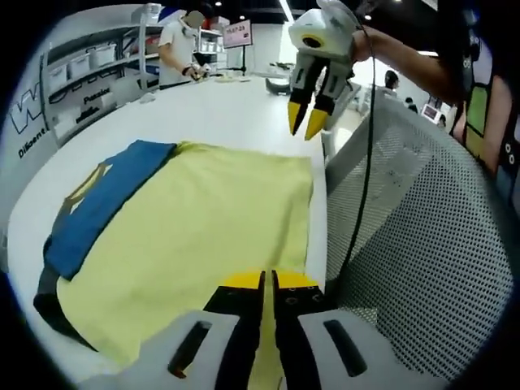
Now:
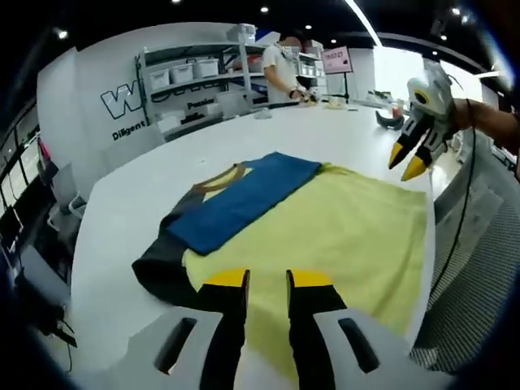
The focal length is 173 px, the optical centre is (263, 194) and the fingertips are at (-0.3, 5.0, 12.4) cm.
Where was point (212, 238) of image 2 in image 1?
[74, 259]
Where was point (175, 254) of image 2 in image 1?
[52, 285]
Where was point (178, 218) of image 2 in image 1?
[51, 242]
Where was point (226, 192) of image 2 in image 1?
[86, 201]
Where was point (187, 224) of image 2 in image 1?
[56, 248]
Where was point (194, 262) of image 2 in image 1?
[64, 291]
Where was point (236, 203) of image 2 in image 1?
[91, 212]
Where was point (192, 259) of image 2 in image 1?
[63, 287]
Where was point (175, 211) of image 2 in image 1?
[51, 234]
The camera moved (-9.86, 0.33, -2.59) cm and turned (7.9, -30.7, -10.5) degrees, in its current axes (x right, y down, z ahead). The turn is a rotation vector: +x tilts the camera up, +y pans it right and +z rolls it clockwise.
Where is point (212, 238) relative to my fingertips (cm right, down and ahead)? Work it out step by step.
In image 1: (74, 259)
Lens distortion: too large to triangulate
Depth ≈ 22.7 cm
Right of the camera ≈ -7.1 cm
Down from the camera ≈ 6.1 cm
Offset = (right, down, depth) - fingertips = (-7.1, 6.1, 22.7) - (-0.3, 5.0, 12.4) = (-6.8, 1.1, 10.3) cm
If I closed now, would that point be between the fingertips? no
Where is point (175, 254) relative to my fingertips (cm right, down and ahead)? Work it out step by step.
In image 1: (52, 285)
Lens distortion: too large to triangulate
Depth ≈ 19.1 cm
Right of the camera ≈ -11.3 cm
Down from the camera ≈ 7.7 cm
Offset = (right, down, depth) - fingertips = (-11.3, 7.7, 19.1) - (-0.3, 5.0, 12.4) = (-11.0, 2.7, 6.7) cm
If I closed now, would that point be between the fingertips? no
